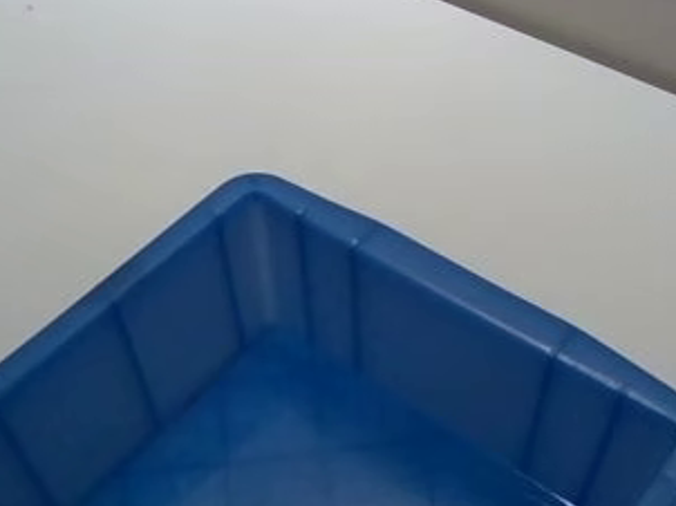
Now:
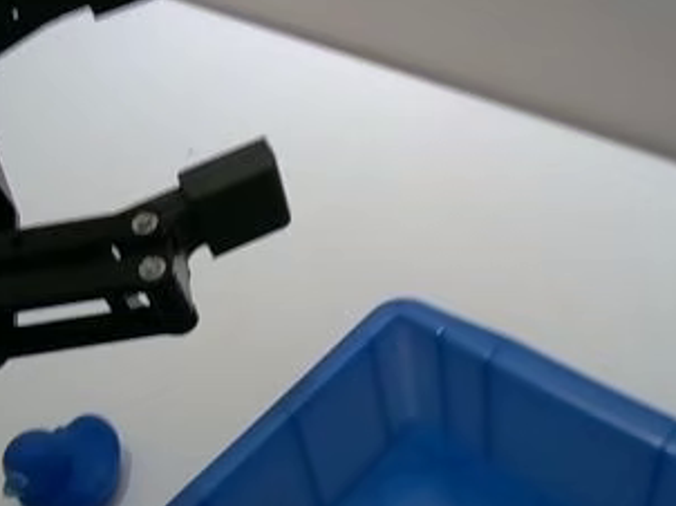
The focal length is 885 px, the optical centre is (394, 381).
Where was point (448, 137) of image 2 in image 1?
[334, 12]
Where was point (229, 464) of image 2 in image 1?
[29, 361]
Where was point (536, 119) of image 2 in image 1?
[432, 0]
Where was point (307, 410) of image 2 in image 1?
[134, 300]
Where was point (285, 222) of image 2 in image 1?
out of view
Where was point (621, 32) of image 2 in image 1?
out of view
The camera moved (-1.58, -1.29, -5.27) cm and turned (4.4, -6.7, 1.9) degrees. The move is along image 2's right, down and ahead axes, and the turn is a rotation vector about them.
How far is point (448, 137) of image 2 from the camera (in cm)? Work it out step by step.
Match in image 1: (334, 12)
Lens distortion: small
Corrected for the turn = (334, 12) rotated by (-4.4, 6.7, -1.9) degrees = (427, 90)
Parallax in y = 90 − 137 = -47 px
Pixels from centre = 90 − 381 = -291 px
Depth = (focal length × move down − pixels from centre × move ahead) ÷ parallax = (885 × (-1.29) − (-291) × (-5.27)) ÷ (-47) = (-1141.65 − 1533.57) ÷ (-47) = -2675.22 ÷ (-47) = 56.9 cm
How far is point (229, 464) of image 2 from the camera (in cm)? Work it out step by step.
Match in image 1: (29, 361)
Lens distortion: small
Corrected for the turn = (29, 361) rotated by (-4.4, 6.7, -1.9) degrees = (145, 439)
Parallax in x = 145 − 229 = -84 px
Pixels from centre = 145 − 394 = -249 px
Depth = (focal length × move right − pixels from centre × move ahead) ÷ parallax = (885 × (-1.58) − (-249) × (-5.27)) ÷ (-84) = (-1398.3 − 1312.23) ÷ (-84) = -2710.53 ÷ (-84) = 32.3 cm
